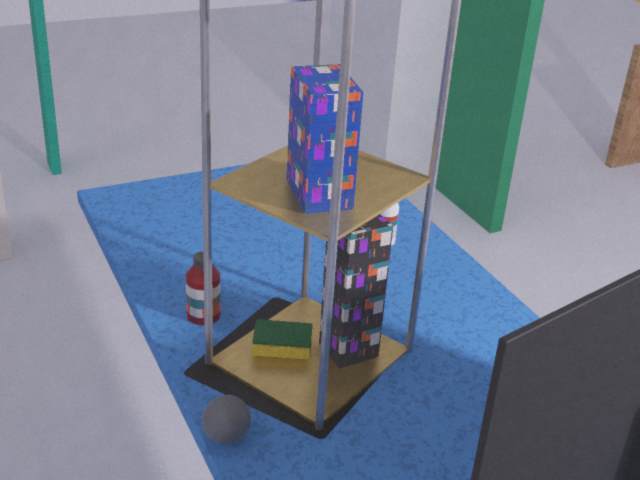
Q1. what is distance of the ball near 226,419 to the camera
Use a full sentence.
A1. The distance from the camera to the ball near 226,419 is 118 cm.

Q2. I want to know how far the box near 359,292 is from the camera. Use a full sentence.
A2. Along the camera's viewing axis, the box near 359,292 is 130 cm out.

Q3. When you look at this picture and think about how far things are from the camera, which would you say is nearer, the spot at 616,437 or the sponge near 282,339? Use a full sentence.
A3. Comparing the spot at 616,437 with the sponge near 282,339, the nearer to the camera is the spot at 616,437.

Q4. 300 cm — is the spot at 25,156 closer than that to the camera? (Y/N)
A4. N

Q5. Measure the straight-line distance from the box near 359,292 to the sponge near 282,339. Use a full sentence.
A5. The vector from the box near 359,292 to the sponge near 282,339 has a length of 16 cm.

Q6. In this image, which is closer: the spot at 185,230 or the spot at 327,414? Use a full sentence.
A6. Of the two, the spot at 185,230 and the spot at 327,414, the one nearest the camera is the spot at 327,414.

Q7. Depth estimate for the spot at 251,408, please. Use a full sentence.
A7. The camera sees the spot at 251,408 at a depth of 128 cm.

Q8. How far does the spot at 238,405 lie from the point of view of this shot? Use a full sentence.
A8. Seen from the camera, the spot at 238,405 lies at a depth of 119 cm.

